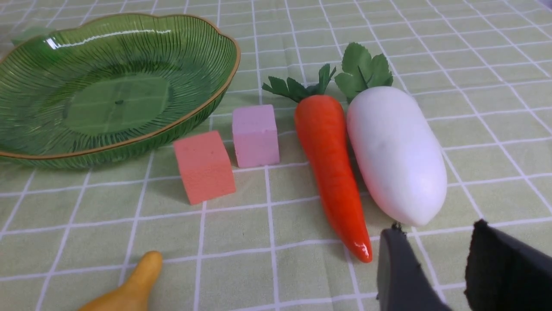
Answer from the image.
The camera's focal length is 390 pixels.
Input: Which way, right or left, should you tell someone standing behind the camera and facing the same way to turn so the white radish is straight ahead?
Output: Right.
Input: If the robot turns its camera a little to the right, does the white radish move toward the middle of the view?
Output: Yes.
